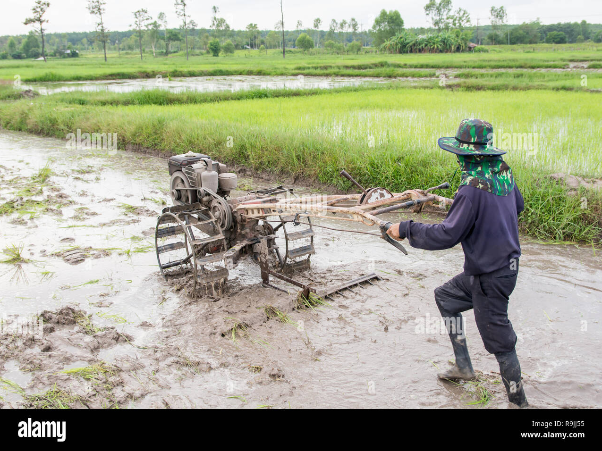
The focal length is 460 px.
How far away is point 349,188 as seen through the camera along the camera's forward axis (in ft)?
23.0

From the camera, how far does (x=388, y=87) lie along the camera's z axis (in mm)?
16951

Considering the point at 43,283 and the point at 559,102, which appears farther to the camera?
the point at 559,102

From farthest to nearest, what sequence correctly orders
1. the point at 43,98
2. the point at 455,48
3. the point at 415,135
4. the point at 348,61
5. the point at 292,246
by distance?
the point at 455,48 > the point at 348,61 > the point at 43,98 > the point at 415,135 > the point at 292,246

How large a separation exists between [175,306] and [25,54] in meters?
72.2

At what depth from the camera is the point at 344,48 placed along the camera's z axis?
5578 centimetres

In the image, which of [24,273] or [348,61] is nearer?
[24,273]

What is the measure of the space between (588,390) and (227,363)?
2.31 meters

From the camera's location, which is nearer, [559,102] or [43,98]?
[559,102]

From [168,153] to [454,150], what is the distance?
8.21m

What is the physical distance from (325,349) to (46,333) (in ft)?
7.10

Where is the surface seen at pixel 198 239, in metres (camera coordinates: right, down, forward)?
(-0.86, 0.12, 3.86)

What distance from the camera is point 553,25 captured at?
76914 millimetres

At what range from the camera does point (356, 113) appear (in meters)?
10.8

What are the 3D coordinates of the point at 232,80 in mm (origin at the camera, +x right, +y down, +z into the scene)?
(-3652, -7694, 24486)

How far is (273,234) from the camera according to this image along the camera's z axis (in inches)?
173

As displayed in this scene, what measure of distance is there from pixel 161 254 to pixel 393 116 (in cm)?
657

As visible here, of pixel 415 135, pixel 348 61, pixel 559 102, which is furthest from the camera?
pixel 348 61

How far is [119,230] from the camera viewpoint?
5.97 metres

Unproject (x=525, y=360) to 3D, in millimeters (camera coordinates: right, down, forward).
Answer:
(1529, 922, 3150)

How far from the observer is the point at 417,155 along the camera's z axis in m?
6.56

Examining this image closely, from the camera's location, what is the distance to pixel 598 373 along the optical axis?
3003 millimetres

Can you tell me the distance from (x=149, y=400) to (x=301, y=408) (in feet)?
3.07
